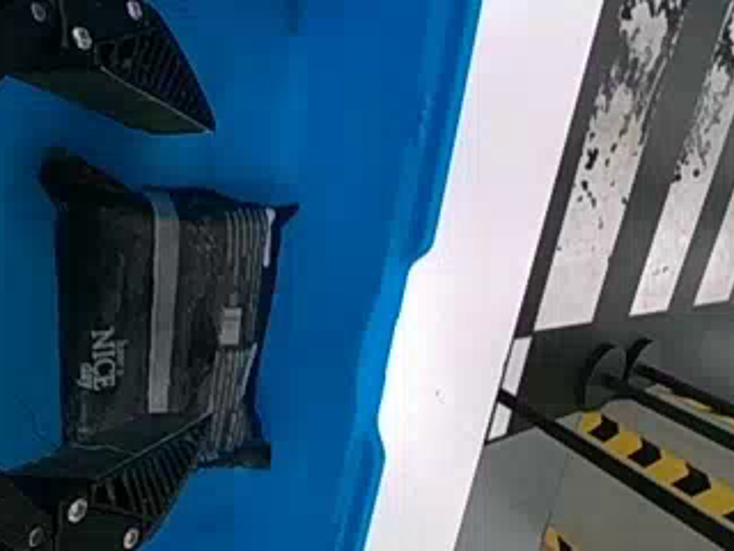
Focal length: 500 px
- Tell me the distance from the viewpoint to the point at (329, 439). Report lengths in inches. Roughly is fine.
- 8 in
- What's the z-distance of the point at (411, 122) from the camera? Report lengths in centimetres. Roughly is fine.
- 17 cm
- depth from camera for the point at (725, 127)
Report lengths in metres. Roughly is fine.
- 2.19 m
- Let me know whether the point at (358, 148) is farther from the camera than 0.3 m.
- No
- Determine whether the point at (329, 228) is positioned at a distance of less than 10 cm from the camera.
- No
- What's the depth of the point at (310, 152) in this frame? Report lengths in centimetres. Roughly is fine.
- 21 cm
